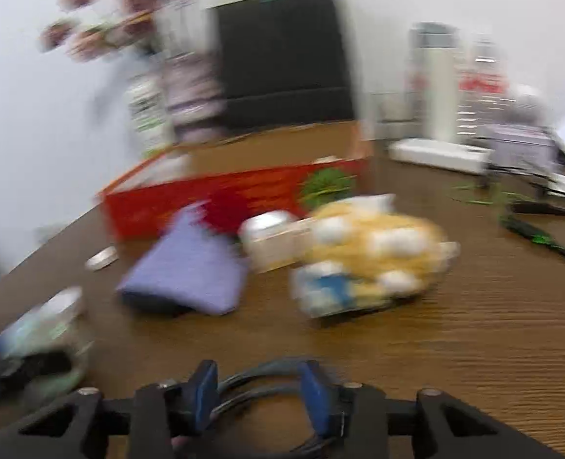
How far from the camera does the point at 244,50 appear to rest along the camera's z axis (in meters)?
0.63

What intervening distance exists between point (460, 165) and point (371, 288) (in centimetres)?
34.5

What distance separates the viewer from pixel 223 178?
0.38 meters

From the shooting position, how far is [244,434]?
17.2 cm

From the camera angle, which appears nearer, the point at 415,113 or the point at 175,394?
the point at 175,394

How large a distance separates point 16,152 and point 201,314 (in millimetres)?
1252

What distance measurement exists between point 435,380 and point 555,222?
0.28 metres

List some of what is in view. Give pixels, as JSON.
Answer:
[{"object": "coiled black braided cable", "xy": [268, 387]}]

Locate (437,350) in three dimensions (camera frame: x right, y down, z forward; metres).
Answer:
(0.099, 0.073, 0.205)

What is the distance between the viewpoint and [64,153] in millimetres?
998

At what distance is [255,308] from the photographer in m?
0.27

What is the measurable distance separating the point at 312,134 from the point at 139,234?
30.5cm

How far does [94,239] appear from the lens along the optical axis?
0.47 m

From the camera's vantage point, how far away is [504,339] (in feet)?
0.66

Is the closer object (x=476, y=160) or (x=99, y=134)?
(x=476, y=160)

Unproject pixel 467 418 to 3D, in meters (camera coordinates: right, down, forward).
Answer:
(0.045, 0.043, 0.070)

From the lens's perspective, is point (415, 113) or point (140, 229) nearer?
point (140, 229)

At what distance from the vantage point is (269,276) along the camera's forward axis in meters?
0.31
